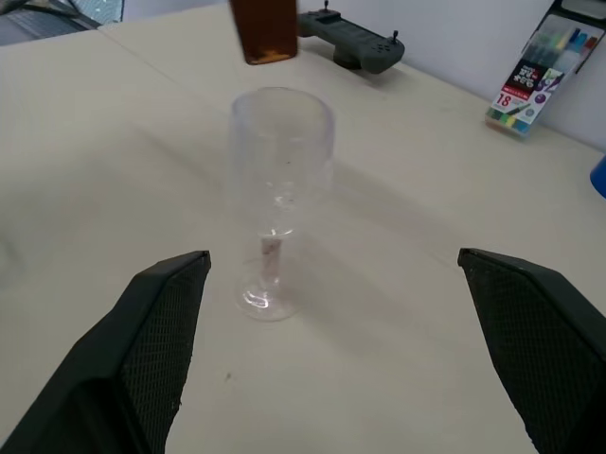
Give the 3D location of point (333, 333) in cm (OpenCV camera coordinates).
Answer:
(2.9, 8.6, 30.2)

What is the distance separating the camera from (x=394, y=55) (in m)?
0.596

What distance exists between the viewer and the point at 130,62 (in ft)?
1.928

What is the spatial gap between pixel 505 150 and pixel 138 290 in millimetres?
583

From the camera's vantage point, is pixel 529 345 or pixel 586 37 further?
pixel 586 37

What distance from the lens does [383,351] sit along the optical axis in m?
0.295

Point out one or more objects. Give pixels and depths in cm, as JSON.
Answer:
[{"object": "grey game controller", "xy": [355, 43], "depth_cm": 60.7}]

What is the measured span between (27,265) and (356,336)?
0.926 feet

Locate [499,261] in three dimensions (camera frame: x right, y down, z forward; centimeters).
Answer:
(4.7, 0.8, 8.6)

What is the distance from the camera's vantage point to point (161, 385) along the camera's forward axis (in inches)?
2.71

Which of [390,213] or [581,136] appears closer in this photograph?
[390,213]

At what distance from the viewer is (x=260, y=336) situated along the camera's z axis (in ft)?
0.963

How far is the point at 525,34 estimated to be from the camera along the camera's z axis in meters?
0.560

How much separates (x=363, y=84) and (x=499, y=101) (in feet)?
0.690

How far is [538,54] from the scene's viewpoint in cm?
51.9

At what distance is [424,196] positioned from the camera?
44.0 centimetres

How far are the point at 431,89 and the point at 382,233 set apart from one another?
1.245ft
